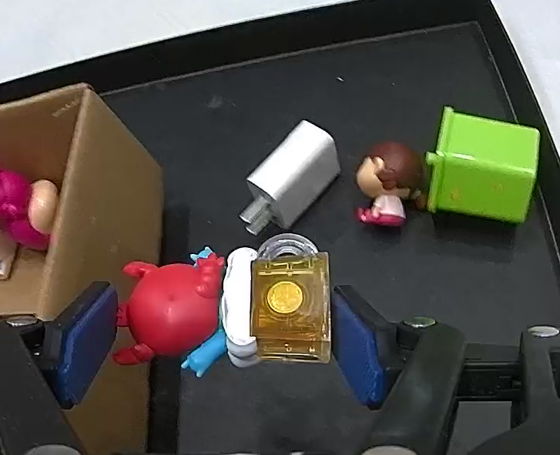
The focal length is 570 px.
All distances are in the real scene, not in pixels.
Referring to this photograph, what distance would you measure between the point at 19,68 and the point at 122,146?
0.806 feet

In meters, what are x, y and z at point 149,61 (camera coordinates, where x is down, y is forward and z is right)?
(-0.113, 0.373, -0.088)

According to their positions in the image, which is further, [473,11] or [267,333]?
[473,11]

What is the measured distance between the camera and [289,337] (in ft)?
0.408

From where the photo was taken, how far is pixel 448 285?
27.5cm

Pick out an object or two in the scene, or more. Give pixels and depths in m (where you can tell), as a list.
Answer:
- white charger (295, 173): 0.285 m
- brown-haired figurine (387, 179): 0.268 m
- yellow glass bottle (290, 304)
- green cube (483, 165): 0.250 m
- box (113, 204): 0.250 m
- black tray (474, 304): 0.267 m

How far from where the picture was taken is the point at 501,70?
32.4cm

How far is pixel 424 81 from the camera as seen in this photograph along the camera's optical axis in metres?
0.337

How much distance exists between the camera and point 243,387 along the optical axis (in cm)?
27.1

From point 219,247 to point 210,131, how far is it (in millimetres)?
83

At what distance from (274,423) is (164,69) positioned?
246 mm

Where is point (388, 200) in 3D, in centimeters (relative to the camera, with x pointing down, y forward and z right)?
(-1.3, 28.2, 5.4)

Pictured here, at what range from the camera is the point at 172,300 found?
0.131m

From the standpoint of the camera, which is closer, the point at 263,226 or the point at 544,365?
the point at 544,365

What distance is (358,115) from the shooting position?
1.101 feet

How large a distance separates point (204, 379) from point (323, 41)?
225 mm

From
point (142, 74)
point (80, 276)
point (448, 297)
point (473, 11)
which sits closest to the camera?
point (80, 276)

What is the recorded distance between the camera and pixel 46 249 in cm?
32.0
